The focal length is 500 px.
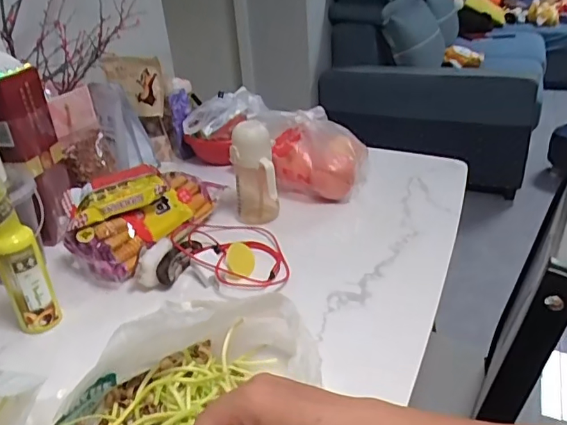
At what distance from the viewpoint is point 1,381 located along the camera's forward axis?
1.558 ft

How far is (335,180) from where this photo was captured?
0.876m

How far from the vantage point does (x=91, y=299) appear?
28.26 inches

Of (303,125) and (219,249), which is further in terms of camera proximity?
(303,125)

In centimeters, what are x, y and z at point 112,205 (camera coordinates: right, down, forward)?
(-25.5, -1.0, 73.4)

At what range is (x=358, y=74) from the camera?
2522 millimetres

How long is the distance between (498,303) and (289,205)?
1020 millimetres

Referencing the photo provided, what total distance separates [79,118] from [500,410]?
2.740 ft

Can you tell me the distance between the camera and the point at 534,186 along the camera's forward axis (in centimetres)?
244.0

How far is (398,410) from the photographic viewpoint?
36.1 centimetres

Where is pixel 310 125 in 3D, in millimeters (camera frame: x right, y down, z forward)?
(50, -162, 917)

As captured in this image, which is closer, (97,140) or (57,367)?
(57,367)

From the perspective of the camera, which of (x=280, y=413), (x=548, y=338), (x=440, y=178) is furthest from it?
(x=440, y=178)

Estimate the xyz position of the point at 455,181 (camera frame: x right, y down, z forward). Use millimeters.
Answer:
(316, -57, 917)

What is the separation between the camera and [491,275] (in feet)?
5.553

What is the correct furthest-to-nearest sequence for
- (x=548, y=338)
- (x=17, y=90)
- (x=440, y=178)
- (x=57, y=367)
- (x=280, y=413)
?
(x=440, y=178) → (x=17, y=90) → (x=57, y=367) → (x=548, y=338) → (x=280, y=413)

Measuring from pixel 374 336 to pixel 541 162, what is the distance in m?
2.166

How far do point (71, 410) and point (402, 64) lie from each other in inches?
86.56

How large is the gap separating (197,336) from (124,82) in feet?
2.529

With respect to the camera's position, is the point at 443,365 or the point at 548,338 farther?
the point at 443,365

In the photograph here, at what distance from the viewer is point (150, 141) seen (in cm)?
107.9

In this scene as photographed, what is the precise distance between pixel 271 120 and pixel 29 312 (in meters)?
0.556

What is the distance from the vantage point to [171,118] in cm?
111.8
